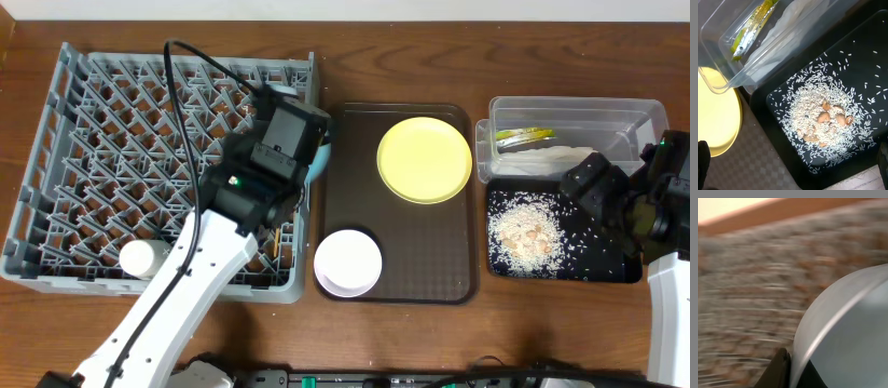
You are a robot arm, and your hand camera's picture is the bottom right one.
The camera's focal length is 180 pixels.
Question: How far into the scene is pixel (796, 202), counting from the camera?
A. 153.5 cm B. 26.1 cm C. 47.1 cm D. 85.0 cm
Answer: C. 47.1 cm

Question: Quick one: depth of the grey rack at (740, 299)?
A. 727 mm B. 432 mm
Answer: B. 432 mm

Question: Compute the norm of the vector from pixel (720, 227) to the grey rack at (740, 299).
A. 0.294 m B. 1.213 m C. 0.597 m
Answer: A. 0.294 m

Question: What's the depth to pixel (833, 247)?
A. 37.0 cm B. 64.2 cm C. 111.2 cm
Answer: A. 37.0 cm

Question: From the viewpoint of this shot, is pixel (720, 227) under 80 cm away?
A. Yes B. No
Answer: A. Yes

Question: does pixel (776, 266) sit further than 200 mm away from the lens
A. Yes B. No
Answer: A. Yes

